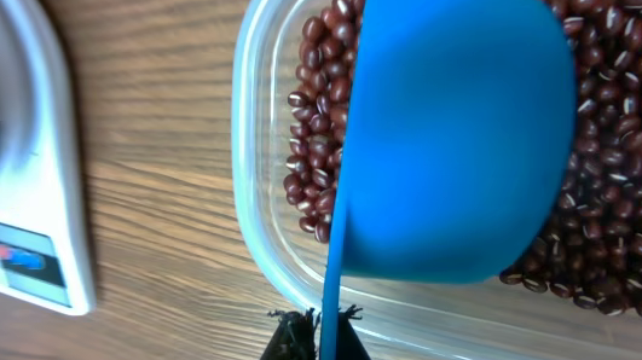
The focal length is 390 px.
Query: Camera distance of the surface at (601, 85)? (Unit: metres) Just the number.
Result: 0.114
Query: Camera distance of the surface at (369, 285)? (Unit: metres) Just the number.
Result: 0.194
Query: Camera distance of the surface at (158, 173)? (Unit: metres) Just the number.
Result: 0.222
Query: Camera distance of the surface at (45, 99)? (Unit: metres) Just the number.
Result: 0.209
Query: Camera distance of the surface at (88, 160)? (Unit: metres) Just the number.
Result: 0.238
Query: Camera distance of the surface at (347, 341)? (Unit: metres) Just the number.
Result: 0.074
